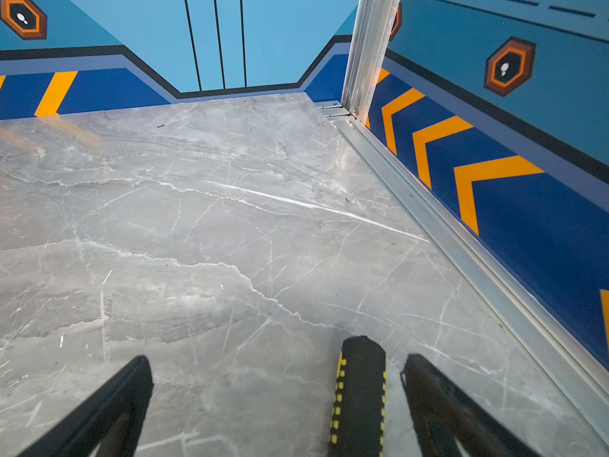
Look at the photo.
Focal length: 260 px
Q: Estimate, in the real 3D scene, the distance from the surface at <255, 307> to the surface at <155, 121>. In centimeters, please. A rough figure will do.
A: 31cm.
Q: Can you estimate how far the surface at <229, 16> is from the surface at <498, 242> (centimeters)? A rough figure will do.
A: 43cm.
Q: Who's farther from the camera here, the surface at <498, 242> or the surface at <255, 307>?
A: The surface at <498, 242>.
Q: Checking: how far is the surface at <350, 434> from the surface at <502, 67> (centimeters)? A rough figure will do.
A: 33cm.
Q: In terms of distance from the camera, by what margin does the surface at <229, 16> exceed the surface at <487, 389> (centimeters)? A rough figure will do.
A: 16cm.
